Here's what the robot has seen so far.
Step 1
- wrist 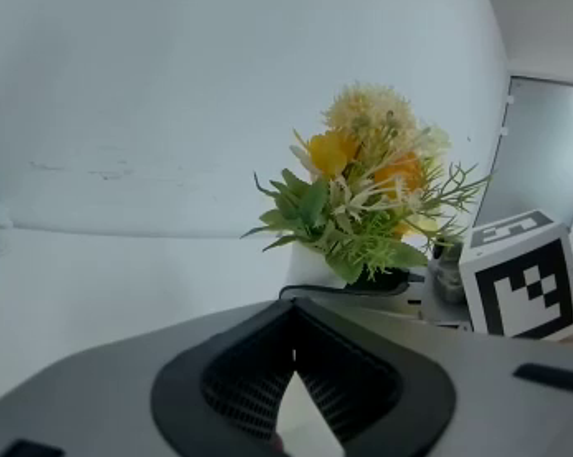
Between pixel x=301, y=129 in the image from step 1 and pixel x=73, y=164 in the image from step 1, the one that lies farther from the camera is pixel x=301, y=129 in the image from step 1.
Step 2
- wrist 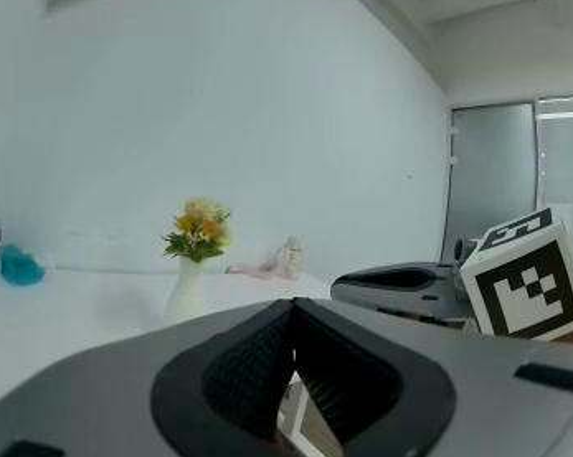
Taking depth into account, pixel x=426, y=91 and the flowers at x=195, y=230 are 2.333 m apart.
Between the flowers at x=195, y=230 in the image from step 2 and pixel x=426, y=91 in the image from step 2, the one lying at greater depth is pixel x=426, y=91 in the image from step 2.
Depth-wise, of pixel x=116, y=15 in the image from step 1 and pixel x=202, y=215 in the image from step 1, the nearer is pixel x=116, y=15 in the image from step 1.
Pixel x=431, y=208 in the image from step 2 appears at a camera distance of 2.163 m.
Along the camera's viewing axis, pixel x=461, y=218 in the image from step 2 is 2.300 m out.
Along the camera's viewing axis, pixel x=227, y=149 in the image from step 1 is 0.514 m out.
